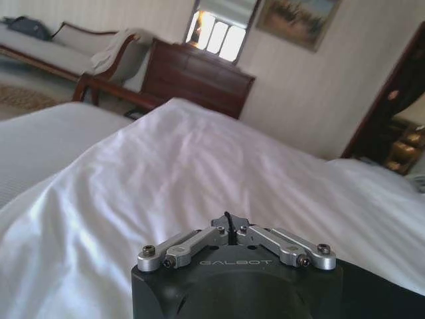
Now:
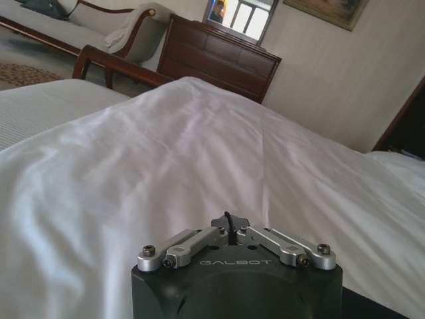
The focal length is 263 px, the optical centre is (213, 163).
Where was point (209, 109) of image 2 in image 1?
[198, 129]
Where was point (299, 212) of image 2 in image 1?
[270, 205]
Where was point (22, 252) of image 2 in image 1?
[109, 225]
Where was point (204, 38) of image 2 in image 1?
[185, 59]
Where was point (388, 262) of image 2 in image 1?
[331, 236]
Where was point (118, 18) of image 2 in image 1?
[102, 40]
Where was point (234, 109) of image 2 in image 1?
[218, 127]
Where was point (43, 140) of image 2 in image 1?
[88, 159]
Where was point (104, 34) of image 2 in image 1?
[89, 55]
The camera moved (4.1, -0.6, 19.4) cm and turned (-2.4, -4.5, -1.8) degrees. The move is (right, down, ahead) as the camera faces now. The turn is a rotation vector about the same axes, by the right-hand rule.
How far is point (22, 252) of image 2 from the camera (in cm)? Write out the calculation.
Match in image 1: (109, 225)
Lens distortion: small
With the camera's turn undone = (109, 225) rotated by (2.4, 4.5, 1.8) degrees = (131, 209)
Parallax in x = 131 - 22 = 109 px
Pixels from centre = 131 - 213 = -82 px
Depth = (focal length · move right - pixels from centre · move ahead) / parallax = (263 · 4.1 - (-82) · 19.4) / 109 = (1078.3 - (-1590.8)) / 109 = 2669.1 / 109 = 24.5 cm
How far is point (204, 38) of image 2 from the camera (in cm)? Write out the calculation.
Match in image 1: (185, 59)
Lens distortion: small
With the camera's turn undone = (185, 59) rotated by (2.4, 4.5, 1.8) degrees = (209, 46)
Parallax in y = 46 - 38 = 8 px, too small to triangulate
Depth by eye ≈ 255.3 cm
